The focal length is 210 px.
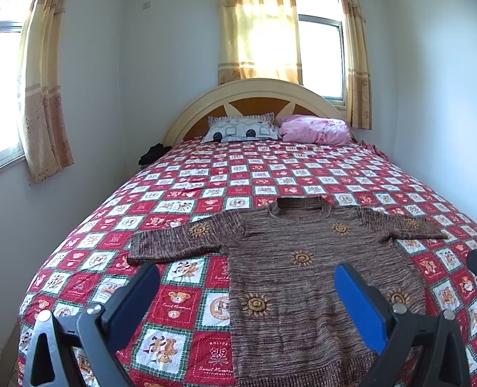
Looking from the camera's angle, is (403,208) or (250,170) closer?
(403,208)

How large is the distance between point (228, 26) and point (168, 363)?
2.241 meters

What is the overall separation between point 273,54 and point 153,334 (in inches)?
84.26

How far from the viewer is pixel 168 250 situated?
46.6cm

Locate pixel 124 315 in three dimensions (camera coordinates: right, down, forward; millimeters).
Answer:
(-49, 50, 67)

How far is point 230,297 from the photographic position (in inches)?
13.08

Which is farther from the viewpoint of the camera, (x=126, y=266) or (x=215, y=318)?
(x=126, y=266)

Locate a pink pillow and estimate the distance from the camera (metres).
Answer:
[314, 132], 1.492 metres

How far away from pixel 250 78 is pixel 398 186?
1535 mm

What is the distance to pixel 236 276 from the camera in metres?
0.379

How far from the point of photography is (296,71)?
1682 mm

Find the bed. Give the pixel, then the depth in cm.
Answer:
[217, 190], 77.1 cm

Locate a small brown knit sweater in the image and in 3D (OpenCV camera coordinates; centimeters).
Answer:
[303,279], at (12.5, 16.5, 36.3)

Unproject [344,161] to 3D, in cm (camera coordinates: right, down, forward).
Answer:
(61.9, -19.5, 110.0)

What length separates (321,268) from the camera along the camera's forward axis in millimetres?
380

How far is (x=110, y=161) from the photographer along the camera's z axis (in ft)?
5.776

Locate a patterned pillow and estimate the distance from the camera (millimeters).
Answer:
(239,130), 1644 millimeters

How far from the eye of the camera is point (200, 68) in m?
1.750

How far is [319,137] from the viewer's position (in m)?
1.481

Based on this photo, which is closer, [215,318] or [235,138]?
[215,318]

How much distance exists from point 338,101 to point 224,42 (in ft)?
4.201
